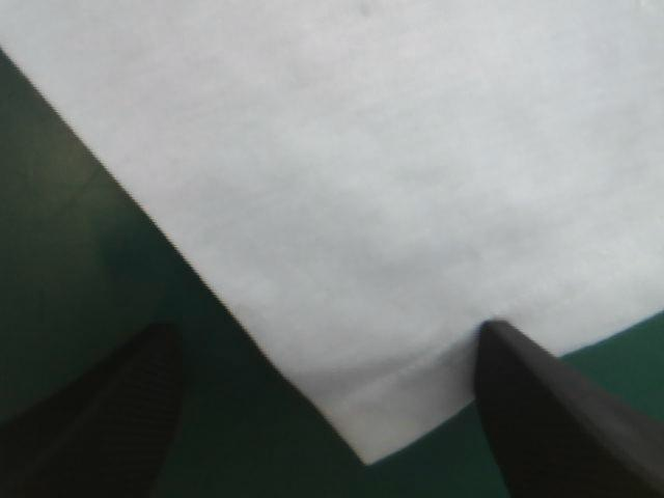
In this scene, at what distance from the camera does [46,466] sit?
0.066 m

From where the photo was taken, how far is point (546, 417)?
87 millimetres

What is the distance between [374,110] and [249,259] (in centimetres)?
3.9

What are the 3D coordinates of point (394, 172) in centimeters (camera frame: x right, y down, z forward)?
(1.4, -1.0, 10.5)

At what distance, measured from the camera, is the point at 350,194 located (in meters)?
0.105

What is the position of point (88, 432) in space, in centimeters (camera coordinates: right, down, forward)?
(-3.6, 3.1, 7.8)

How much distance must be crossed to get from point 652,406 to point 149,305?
120mm

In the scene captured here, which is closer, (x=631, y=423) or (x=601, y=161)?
(x=631, y=423)

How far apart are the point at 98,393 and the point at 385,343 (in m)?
0.059

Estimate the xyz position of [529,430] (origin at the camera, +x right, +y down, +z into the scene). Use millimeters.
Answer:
(36, 37, 93)

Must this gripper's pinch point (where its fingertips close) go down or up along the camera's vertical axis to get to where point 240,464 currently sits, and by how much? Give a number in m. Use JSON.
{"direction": "down", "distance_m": 0.029}

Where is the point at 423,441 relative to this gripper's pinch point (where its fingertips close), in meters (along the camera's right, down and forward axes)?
(0.022, 0.022, 0.006)

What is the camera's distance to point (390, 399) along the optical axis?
0.124 metres

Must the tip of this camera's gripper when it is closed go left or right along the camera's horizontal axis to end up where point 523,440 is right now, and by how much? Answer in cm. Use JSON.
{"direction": "right", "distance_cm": 3.5}

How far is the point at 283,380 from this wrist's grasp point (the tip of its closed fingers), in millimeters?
13

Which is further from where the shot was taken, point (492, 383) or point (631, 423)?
point (492, 383)

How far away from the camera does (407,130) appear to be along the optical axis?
0.102m

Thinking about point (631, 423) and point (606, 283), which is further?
point (606, 283)

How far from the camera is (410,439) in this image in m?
0.132

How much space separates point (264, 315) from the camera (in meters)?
0.110

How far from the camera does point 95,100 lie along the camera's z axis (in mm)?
96

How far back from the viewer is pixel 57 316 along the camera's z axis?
0.113m

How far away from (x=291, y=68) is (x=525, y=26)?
0.044 metres
